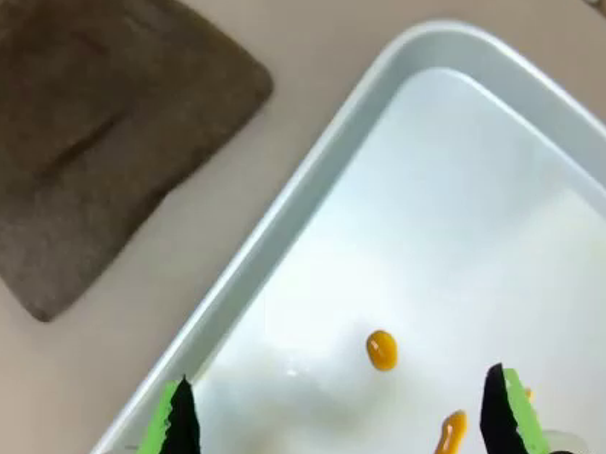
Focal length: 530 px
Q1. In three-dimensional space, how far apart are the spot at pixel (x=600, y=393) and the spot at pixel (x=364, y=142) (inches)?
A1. Roughly 7.6 inches.

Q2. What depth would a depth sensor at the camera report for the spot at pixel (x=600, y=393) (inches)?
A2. Roughly 10.2 inches.

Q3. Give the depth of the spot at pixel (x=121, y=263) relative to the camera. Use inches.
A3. Roughly 9.4 inches.

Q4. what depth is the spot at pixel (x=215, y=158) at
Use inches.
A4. Roughly 10.0 inches.

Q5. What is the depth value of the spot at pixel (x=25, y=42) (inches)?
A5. Roughly 9.6 inches.

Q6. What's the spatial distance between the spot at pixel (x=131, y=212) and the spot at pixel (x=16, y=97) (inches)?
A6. Roughly 3.5 inches.

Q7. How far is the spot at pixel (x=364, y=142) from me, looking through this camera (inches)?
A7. Roughly 10.3 inches.

